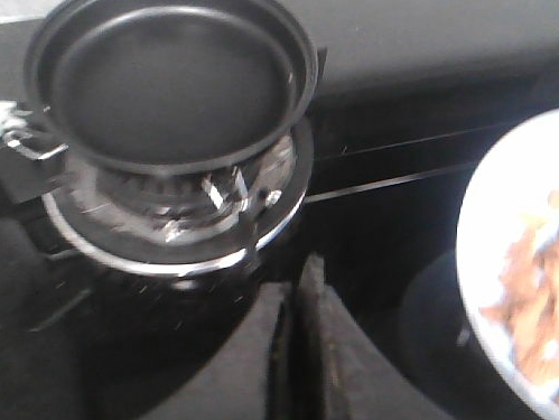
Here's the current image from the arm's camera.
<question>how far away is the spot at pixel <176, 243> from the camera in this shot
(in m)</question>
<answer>Its depth is about 0.337 metres.</answer>
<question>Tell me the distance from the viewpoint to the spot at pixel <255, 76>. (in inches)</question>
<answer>Close to 13.5 inches.</answer>
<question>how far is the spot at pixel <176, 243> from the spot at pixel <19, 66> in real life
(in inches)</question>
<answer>Looks like 8.2 inches.</answer>
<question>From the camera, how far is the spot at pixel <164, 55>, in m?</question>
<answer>Maybe 0.353 metres.</answer>
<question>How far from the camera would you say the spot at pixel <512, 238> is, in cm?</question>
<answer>Depth: 30.5 centimetres.</answer>
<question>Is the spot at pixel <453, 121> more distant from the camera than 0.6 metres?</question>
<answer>No</answer>
